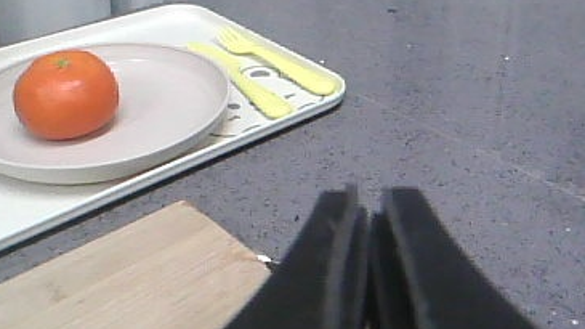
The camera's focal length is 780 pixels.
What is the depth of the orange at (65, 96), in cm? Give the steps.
Actual size ≈ 6.4 cm
Opposite edges: (56, 51), (73, 136)
Size in the image = √((73 - 56)² + (136 - 51)²) = 87 px
Distance from the camera = focal length × actual size / size in the image = 780 × 6.4 / 87 = 57.4 cm
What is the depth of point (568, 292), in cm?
45.8
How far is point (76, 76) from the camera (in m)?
0.563
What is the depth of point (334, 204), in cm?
11.6
